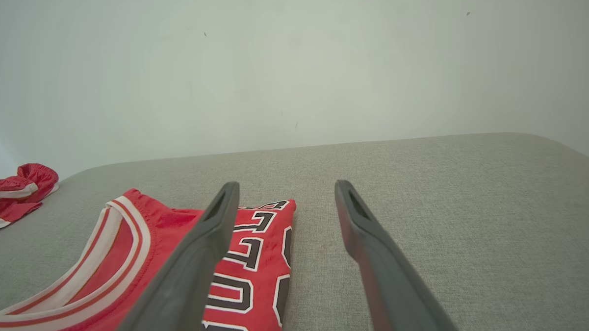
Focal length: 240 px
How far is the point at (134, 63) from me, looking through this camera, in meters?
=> Looks like 0.633m.
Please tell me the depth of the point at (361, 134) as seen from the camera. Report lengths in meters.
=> The camera is 0.610m from the point at (361, 134).
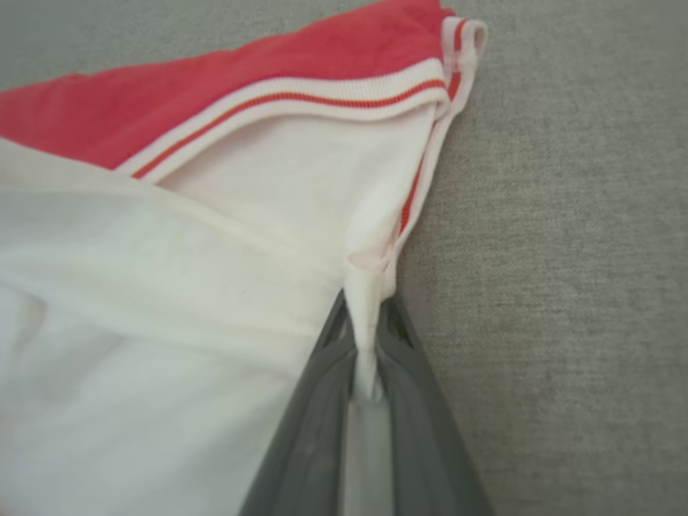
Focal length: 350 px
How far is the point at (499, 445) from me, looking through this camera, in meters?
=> Looks like 0.072m.
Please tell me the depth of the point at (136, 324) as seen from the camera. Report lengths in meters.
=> The camera is 0.108m from the point at (136, 324).
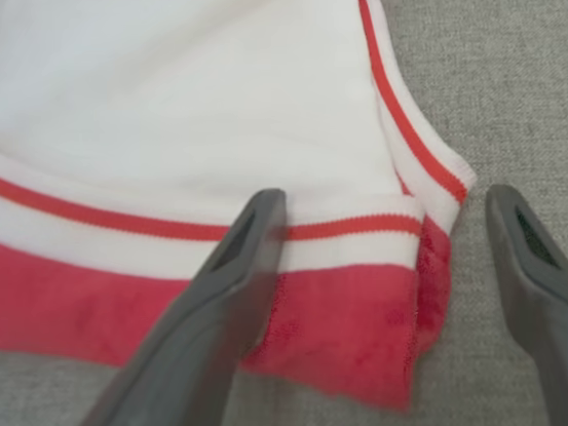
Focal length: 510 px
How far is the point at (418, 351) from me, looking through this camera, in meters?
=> Looks like 0.098m.
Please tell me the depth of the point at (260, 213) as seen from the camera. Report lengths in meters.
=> The camera is 0.103m from the point at (260, 213).
